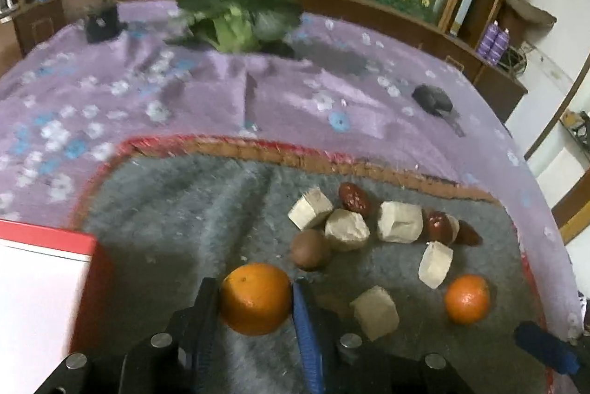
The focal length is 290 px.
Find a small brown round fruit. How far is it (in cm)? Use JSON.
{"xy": [310, 246], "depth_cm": 15.3}
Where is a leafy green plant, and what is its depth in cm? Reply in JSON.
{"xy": [245, 11], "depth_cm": 27.0}
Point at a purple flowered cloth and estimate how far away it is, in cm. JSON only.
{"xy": [26, 150], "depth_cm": 20.1}
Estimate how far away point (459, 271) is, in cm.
17.8
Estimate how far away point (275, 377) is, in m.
0.129
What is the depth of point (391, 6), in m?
0.911
